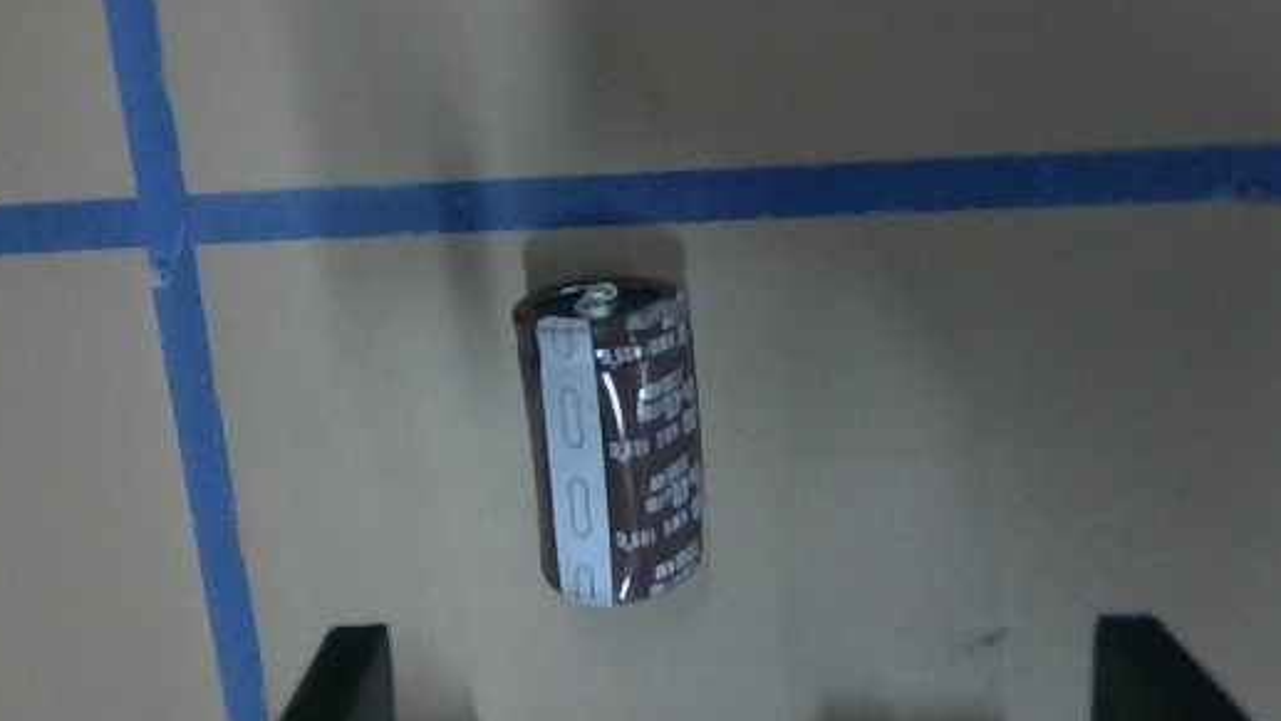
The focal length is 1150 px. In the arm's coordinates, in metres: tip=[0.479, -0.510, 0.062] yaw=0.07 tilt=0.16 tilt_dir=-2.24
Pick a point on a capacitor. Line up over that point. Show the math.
Capacitor: pixel (610, 442)
Spot straight below the gripper: (741, 467)
Gap right in the picture ≈ -0.021 m
Gap up in the picture ≈ 0.017 m
Picture right, in the arm's axes = (cos(yaw), sin(yaw)) = (cos(0.07), sin(0.07)) = (0.998, 0.070)
Picture up, in the arm's axes = (-sin(yaw), cos(yaw)) = (-0.070, 0.998)
Move = gap right × picture right + gap up × picture up = -0.021 × (0.998, 0.070) + 0.017 × (-0.070, 0.998) = (-0.022, 0.015) m
Target = tip + move = (0.479, -0.510) + (-0.022, 0.015) = (0.457, -0.495) m
Distance to move = √((-0.022)² + 0.015²) = 0.027 m
Already lined up (within 0.02 m)? 0.027 ≥ 0.02, so no
